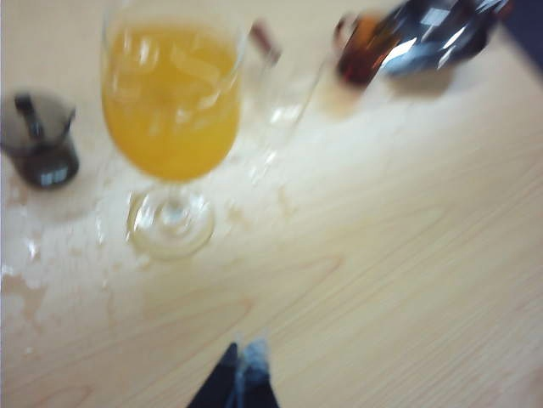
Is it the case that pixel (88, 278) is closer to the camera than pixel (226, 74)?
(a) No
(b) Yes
a
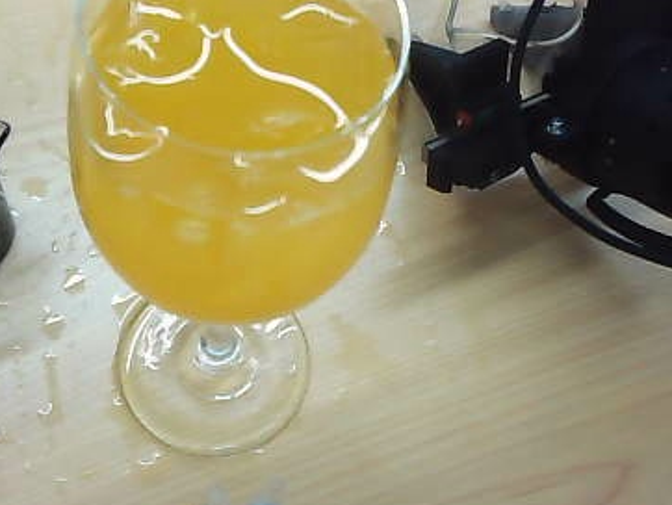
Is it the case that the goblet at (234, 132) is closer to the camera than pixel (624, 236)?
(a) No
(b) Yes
b
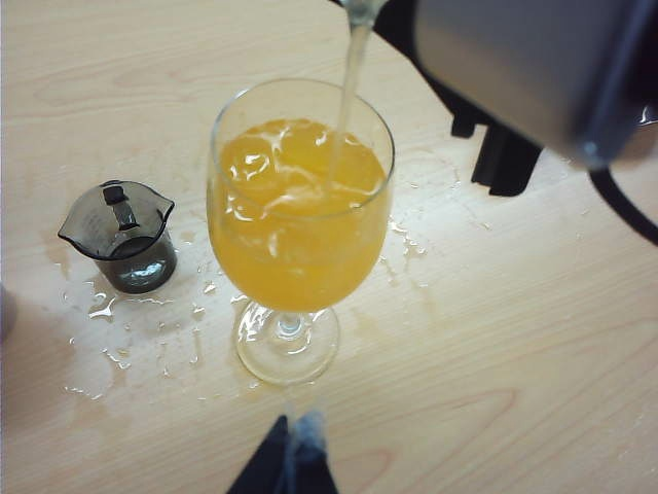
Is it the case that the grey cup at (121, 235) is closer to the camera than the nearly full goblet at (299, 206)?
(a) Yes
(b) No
b
